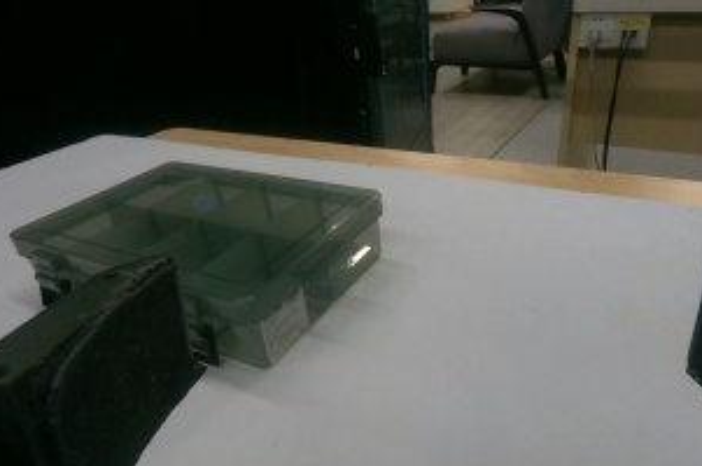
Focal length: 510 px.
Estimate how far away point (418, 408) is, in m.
0.232
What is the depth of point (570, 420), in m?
0.221
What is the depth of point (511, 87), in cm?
359.5
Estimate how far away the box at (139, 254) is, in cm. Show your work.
Real size ≈ 21.4 cm
Edge pixels: (10, 236), (349, 284)
Apparent size = √((349 - 10)² + (284 - 236)²) = 342 px
Distance = focal length × real size / apparent size = 510 × 21.4 / 342 = 31.9 cm
